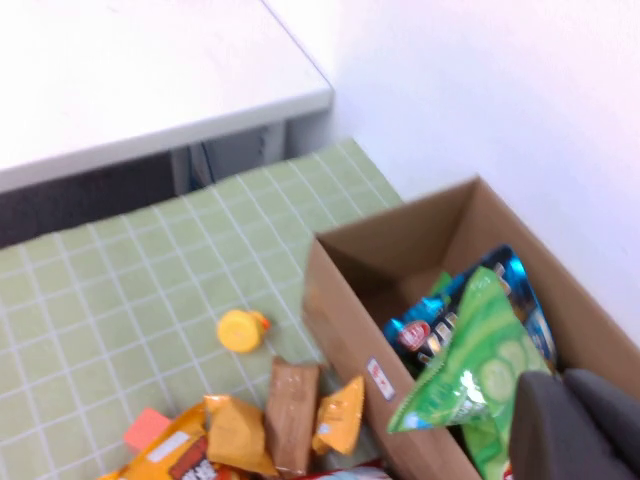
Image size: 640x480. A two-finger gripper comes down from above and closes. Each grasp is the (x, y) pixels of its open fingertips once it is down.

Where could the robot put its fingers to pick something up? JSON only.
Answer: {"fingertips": [[220, 357], [263, 307]]}

